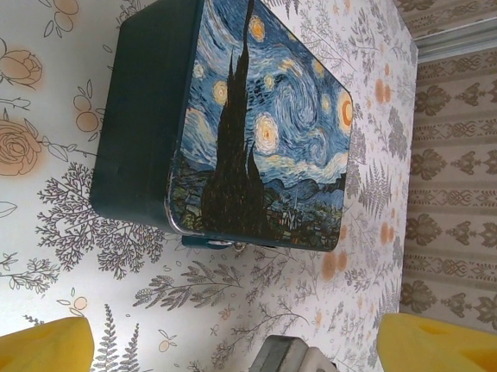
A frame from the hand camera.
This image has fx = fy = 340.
> need to line up on the painted-print box at (270,128), how much each way
Roughly is fine. Don't use digits.
Two centimetres right and three centimetres up
> What is the forward (approach-axis) distance from the jaw tips to the painted-print box at (270,128)? Roughly is fine. Don't use digits.
Twelve centimetres
